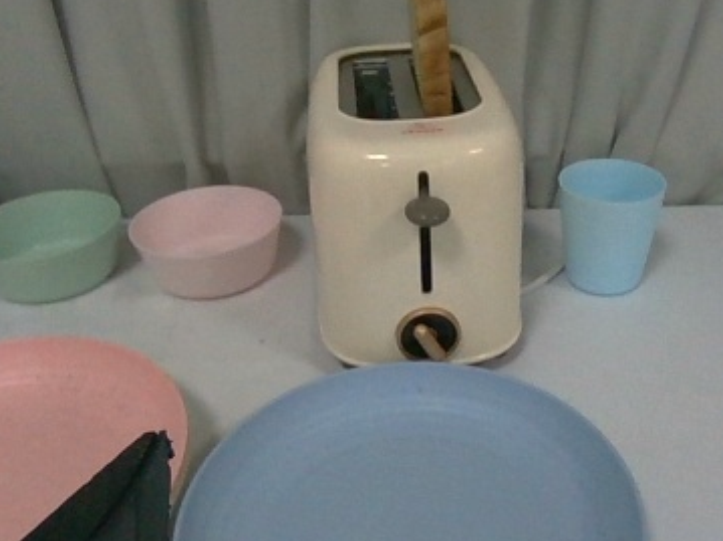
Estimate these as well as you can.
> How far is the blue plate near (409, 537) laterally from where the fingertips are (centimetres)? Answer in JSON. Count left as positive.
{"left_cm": 0.4}
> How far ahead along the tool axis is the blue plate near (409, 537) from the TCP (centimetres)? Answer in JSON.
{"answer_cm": 20.2}
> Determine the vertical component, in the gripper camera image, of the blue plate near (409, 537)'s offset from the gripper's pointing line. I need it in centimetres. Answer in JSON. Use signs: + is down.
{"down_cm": 25.4}
